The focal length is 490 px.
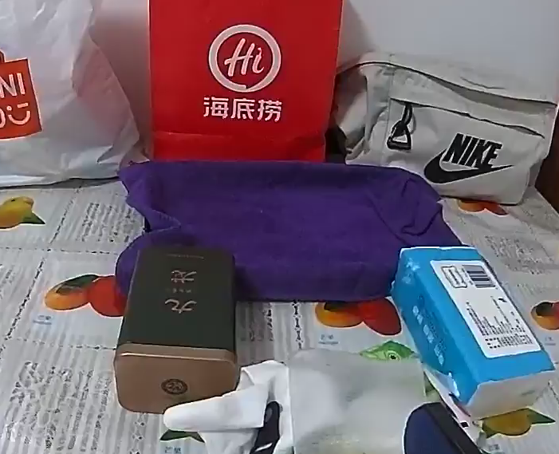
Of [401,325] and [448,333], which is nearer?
[448,333]

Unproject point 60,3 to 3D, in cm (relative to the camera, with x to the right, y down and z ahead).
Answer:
(-21.8, -23.9, 43.6)

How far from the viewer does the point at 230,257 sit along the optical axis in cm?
39.2

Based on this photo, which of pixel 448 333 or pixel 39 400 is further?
pixel 448 333

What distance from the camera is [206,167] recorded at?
580 mm

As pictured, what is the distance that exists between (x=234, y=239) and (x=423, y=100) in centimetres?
32.0

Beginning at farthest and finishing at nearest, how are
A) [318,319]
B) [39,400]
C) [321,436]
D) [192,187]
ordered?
1. [192,187]
2. [318,319]
3. [39,400]
4. [321,436]

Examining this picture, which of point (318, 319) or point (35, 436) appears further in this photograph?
point (318, 319)

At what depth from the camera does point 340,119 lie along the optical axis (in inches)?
25.85

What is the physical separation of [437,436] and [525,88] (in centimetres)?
71.2

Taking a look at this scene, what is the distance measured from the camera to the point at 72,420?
0.30m

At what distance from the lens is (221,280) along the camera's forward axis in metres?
0.36

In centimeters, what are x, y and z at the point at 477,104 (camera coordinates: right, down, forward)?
(28.2, -17.4, 63.7)

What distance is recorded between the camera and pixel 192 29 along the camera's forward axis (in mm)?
538

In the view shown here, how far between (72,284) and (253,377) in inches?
8.43

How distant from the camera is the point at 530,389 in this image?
0.35 metres

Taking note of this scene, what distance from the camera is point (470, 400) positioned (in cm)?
33.3

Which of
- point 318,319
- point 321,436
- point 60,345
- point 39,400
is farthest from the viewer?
point 318,319

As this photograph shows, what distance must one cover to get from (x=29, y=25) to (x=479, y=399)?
0.54m

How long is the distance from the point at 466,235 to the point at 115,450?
1.607 feet

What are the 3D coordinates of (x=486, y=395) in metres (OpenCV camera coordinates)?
(0.162, 0.123, 0.335)

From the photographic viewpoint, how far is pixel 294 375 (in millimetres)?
304

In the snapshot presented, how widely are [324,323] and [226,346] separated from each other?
14.2 cm
